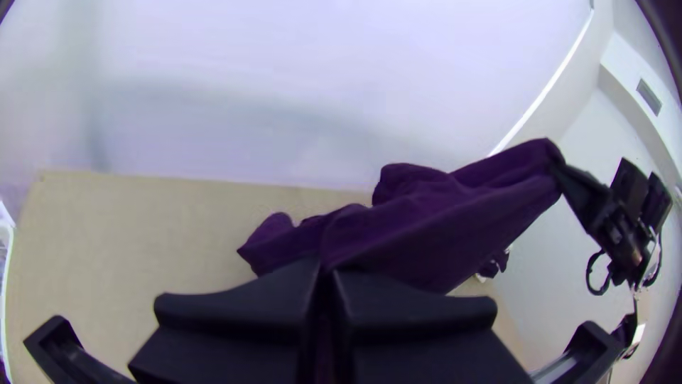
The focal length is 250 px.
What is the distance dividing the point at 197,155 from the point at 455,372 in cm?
56.3

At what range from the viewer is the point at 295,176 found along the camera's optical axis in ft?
2.125

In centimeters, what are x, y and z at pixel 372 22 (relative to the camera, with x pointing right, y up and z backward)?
(9.2, 33.1, -37.4)

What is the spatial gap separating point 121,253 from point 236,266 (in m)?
0.196

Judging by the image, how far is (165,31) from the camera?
0.269 metres

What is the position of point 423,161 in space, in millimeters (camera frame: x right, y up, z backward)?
(339, 121, -780)

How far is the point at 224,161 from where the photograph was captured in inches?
20.79

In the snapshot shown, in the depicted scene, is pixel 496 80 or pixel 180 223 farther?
pixel 496 80

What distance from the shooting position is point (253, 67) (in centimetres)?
38.7

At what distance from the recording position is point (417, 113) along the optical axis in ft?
1.964

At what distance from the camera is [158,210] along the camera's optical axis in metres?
0.350

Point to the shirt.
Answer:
(434, 220)

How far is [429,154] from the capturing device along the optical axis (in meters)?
0.762

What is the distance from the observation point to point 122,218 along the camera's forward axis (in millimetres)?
306

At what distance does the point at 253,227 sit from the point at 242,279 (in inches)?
4.01

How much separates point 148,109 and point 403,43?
530mm

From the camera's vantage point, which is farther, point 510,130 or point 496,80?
point 510,130

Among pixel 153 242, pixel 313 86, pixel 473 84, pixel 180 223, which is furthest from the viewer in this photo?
pixel 473 84
